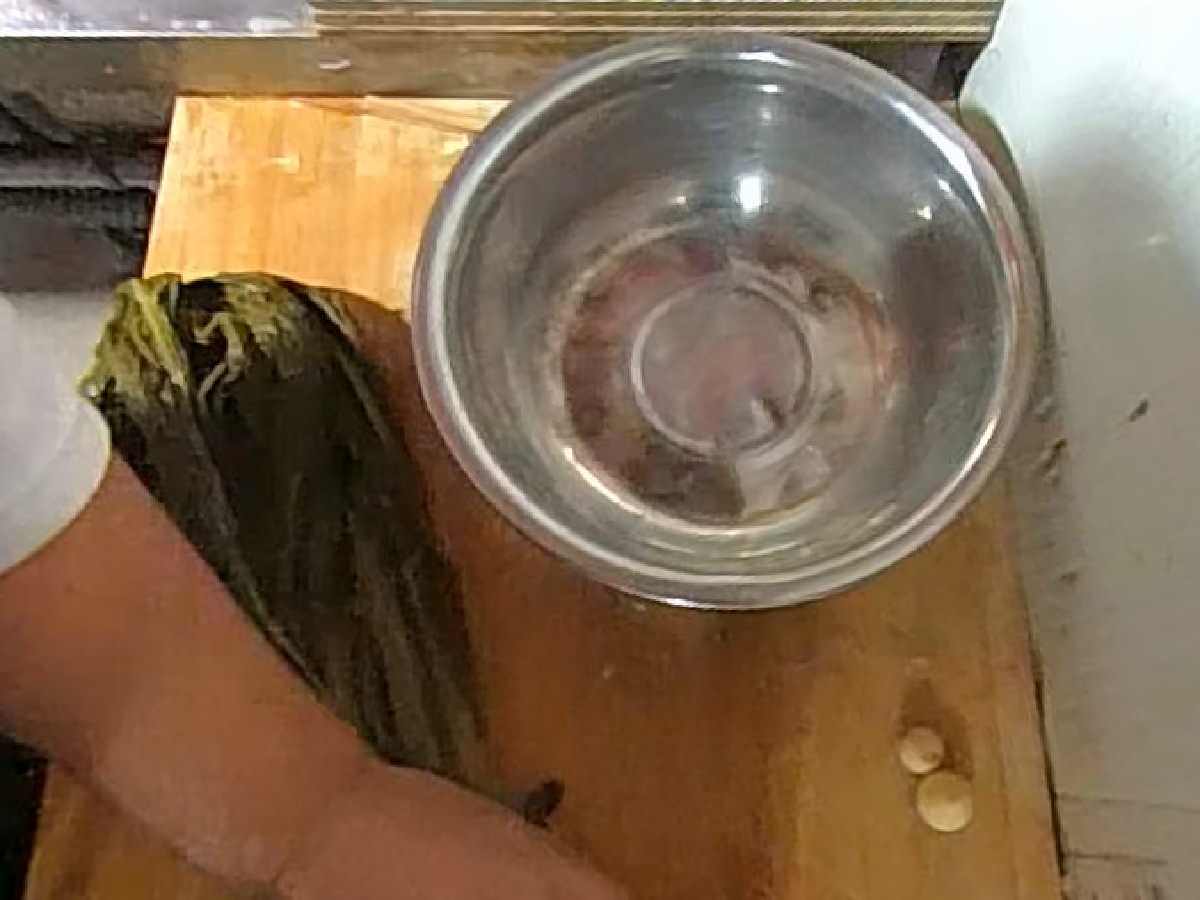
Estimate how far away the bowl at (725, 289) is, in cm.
46.4
